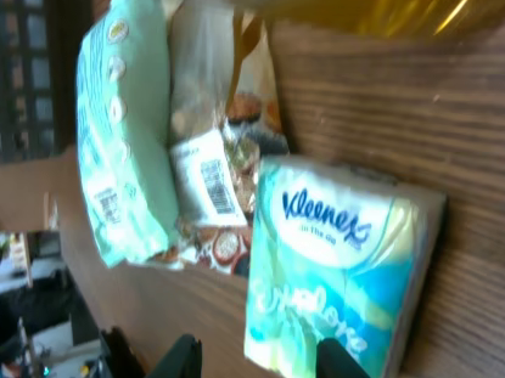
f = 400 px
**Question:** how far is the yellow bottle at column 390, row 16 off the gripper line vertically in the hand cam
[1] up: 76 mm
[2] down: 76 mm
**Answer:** [1]

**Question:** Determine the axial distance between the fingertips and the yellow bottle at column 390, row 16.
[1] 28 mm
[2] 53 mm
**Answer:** [2]

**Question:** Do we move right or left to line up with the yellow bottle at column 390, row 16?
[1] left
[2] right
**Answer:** [2]

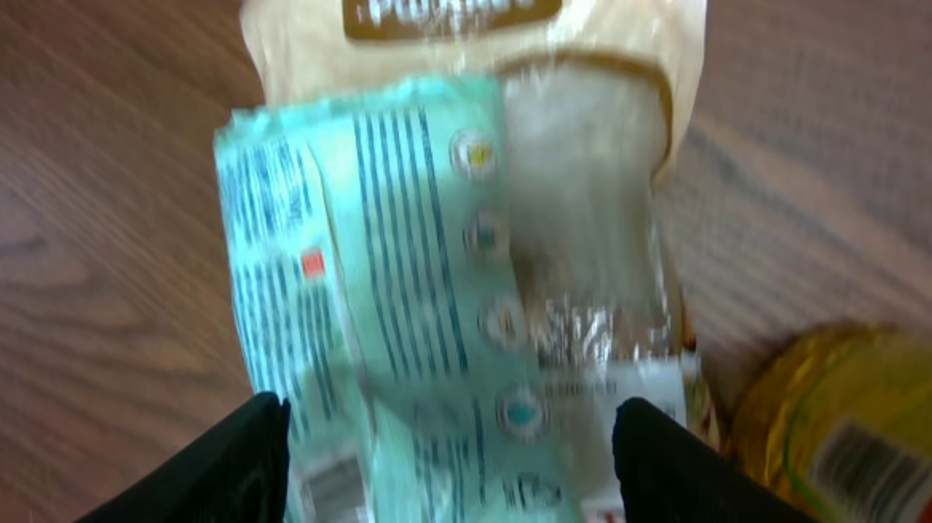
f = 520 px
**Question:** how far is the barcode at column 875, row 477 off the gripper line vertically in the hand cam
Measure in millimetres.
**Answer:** down: 8 mm

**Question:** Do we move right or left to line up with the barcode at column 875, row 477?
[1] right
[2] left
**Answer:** [1]

